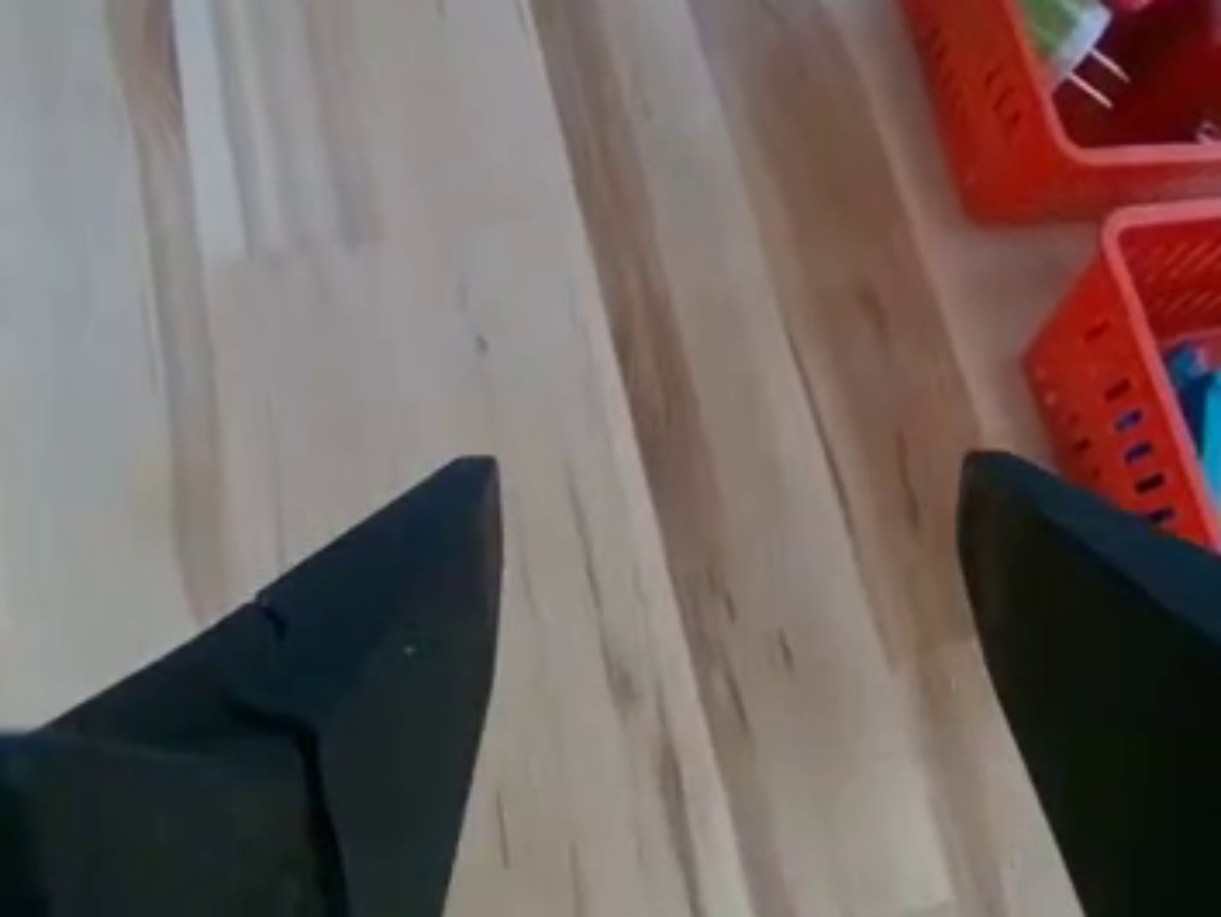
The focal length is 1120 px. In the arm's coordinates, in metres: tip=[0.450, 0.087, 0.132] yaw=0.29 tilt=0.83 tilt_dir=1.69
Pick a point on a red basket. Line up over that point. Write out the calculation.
Red basket: at (1033, 177)
Going straight down, the gripper lands at: (572, 673)
Error right in the picture ≈ 0.102 m
Error up in the picture ≈ 0.110 m
Picture right, in the arm's axes = (cos(yaw), sin(yaw)) = (cos(0.29), sin(0.29)) = (0.958, 0.286)
Picture up, in the arm's axes = (-sin(yaw), cos(yaw)) = (-0.286, 0.958)
Move = error right × picture right + error up × picture up = 0.102 × (0.958, 0.286) + 0.110 × (-0.286, 0.958) = (0.066, 0.135) m
Goal = tip + move = (0.450, 0.087) + (0.066, 0.135) = (0.516, 0.222) m
Distance to move = √(0.066² + 0.135²) = 0.150 m
Lined up before the move (within 0.02 m)? 0.150 ≥ 0.02, so no
